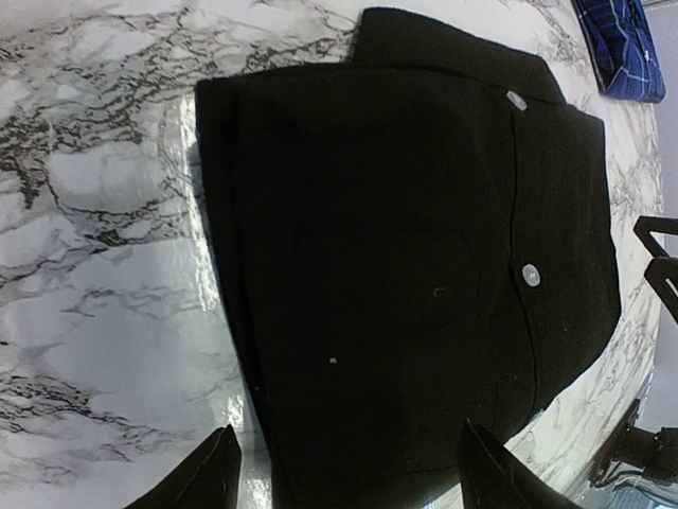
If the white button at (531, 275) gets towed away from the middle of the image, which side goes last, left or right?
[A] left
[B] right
[A]
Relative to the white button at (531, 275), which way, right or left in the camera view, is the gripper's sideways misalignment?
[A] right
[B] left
[B]
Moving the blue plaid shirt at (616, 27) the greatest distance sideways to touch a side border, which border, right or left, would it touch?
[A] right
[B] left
[B]
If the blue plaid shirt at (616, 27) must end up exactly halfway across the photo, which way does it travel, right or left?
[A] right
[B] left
[B]
